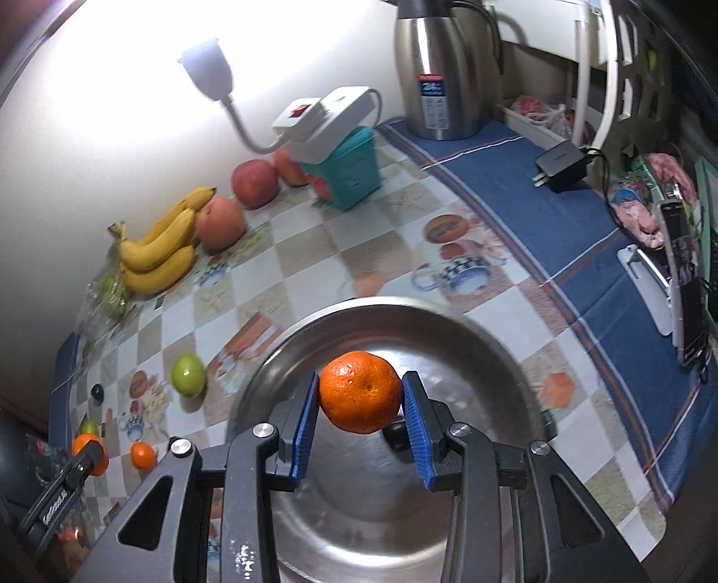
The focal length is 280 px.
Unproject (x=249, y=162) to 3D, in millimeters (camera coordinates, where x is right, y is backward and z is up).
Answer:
(-167, -358, 226)

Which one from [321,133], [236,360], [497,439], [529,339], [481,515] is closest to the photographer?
[481,515]

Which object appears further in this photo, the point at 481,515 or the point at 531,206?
the point at 531,206

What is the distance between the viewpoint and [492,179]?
299 mm

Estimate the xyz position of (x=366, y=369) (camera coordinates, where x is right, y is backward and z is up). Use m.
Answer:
(0.004, -0.108, -0.025)

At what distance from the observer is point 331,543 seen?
158mm

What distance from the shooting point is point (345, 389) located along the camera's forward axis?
0.104 metres

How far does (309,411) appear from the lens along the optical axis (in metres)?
0.091

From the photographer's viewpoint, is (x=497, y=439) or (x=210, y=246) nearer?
(x=497, y=439)

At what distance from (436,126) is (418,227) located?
0.714 feet

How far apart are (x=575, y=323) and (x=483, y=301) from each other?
93 millimetres

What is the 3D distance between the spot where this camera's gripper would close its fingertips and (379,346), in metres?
0.101

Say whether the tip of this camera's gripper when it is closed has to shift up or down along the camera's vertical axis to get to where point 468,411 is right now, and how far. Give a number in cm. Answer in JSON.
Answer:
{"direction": "down", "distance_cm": 4.2}

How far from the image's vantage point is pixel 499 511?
0.043 meters

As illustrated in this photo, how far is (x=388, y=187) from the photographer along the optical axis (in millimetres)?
332

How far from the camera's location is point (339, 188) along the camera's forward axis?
11.72 inches

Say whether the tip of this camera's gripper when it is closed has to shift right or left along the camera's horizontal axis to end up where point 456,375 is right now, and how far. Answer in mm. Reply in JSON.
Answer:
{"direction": "right", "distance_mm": 76}

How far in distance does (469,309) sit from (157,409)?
0.370 metres

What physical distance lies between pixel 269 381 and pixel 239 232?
0.231 metres

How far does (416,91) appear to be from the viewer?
313 millimetres

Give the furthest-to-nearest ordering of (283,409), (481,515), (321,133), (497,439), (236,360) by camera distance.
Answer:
(236,360) > (321,133) > (497,439) > (283,409) > (481,515)

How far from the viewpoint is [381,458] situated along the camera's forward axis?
18.8 centimetres

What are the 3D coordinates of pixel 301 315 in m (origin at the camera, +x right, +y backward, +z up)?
(-0.055, -0.267, -0.007)

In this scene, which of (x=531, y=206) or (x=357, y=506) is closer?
(x=357, y=506)

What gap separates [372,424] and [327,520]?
140 mm

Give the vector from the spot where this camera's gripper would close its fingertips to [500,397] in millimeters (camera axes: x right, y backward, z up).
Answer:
(103, -45, -28)

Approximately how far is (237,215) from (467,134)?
377 millimetres
